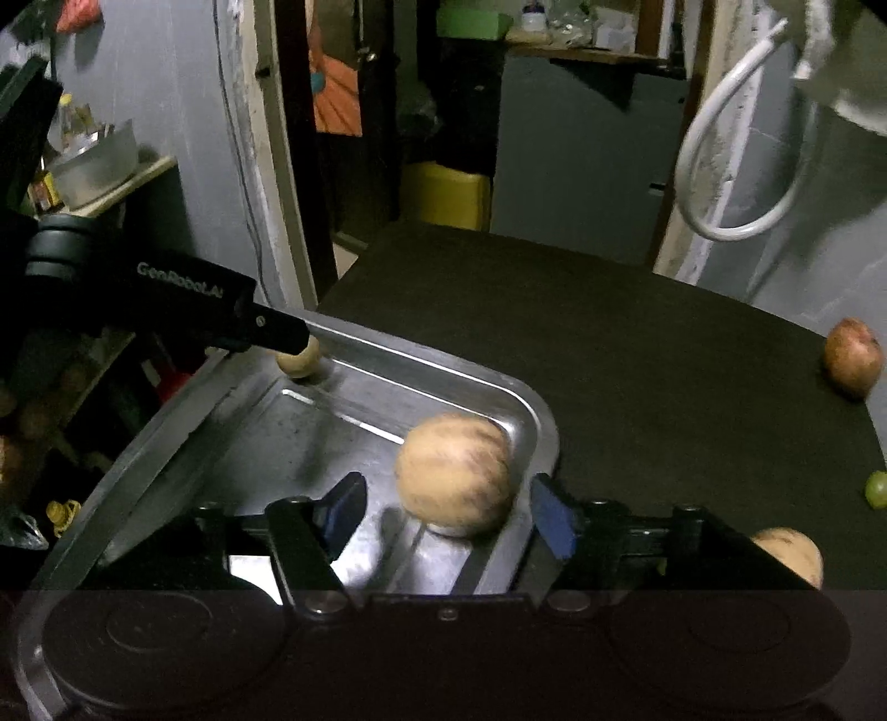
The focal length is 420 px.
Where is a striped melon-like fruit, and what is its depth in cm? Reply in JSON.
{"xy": [455, 472], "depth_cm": 14.3}
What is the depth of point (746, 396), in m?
0.234
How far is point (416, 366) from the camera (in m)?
0.226
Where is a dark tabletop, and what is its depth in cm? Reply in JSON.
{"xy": [638, 360], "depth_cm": 25.4}
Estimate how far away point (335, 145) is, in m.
1.332
